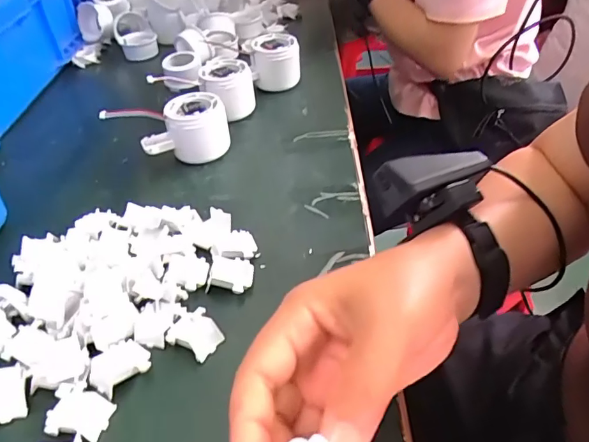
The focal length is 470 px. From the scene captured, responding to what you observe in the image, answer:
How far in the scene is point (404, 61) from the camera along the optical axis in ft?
2.498

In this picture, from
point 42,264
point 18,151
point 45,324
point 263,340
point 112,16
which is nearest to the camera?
point 263,340

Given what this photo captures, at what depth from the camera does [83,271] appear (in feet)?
1.127

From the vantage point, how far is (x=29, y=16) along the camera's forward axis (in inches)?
21.89

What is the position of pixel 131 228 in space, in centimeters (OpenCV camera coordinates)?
(-13.2, 0.6, 38.0)

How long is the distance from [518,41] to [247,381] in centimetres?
71.5

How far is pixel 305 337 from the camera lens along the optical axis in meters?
0.208

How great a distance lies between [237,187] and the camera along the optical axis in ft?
1.401

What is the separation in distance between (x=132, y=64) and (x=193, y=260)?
46.0cm

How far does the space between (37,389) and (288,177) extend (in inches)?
10.22

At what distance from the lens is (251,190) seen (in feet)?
1.392

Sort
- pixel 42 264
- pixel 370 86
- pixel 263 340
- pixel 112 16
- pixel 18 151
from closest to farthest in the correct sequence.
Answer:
pixel 263 340, pixel 42 264, pixel 18 151, pixel 112 16, pixel 370 86

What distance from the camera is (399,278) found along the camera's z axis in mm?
227

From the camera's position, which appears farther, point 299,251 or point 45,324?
point 299,251

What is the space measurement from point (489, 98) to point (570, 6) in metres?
1.265

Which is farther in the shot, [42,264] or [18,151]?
[18,151]

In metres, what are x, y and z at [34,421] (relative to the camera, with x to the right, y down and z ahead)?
(-0.149, 0.115, 0.268)

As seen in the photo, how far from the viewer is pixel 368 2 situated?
72.4 centimetres

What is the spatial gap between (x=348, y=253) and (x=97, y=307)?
0.179 meters

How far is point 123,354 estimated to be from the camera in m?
0.294

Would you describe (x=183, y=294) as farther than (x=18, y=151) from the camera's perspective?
No

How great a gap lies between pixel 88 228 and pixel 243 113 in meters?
0.220

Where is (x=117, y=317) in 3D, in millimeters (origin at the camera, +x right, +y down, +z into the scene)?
(-115, 63, 305)
